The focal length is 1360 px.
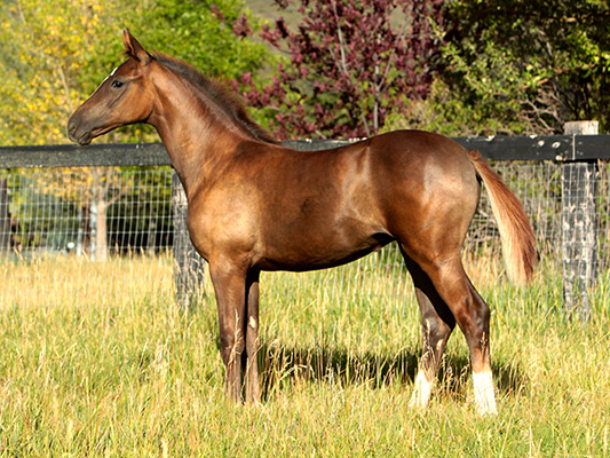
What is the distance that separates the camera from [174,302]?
12745 mm

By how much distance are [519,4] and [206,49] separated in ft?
45.4

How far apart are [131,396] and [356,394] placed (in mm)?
1366

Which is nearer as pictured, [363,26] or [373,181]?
[373,181]

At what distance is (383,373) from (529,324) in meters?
1.56

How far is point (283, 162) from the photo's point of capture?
841 centimetres

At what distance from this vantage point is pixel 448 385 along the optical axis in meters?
8.04

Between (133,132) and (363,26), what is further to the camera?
(133,132)

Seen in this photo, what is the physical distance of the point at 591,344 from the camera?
10446 mm

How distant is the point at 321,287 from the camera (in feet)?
44.6

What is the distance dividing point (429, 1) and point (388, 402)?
14.3 meters

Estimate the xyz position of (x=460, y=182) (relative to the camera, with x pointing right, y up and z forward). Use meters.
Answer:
(0.85, 0.25, 7.43)

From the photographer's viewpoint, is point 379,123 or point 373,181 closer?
point 373,181

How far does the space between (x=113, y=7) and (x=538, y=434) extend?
3647cm

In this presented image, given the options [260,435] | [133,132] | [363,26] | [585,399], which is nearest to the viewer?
[260,435]

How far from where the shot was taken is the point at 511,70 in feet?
66.4

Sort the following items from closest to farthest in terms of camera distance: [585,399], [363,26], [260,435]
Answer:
[260,435], [585,399], [363,26]

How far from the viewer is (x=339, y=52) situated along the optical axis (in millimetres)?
22752

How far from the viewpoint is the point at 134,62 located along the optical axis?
29.6ft

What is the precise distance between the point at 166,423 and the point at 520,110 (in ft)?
54.6

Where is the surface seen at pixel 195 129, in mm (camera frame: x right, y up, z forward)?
(-740, 667, 9169)

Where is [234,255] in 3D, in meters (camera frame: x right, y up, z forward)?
(-0.43, -0.16, 8.26)

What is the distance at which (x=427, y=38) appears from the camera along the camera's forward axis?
22.6 m
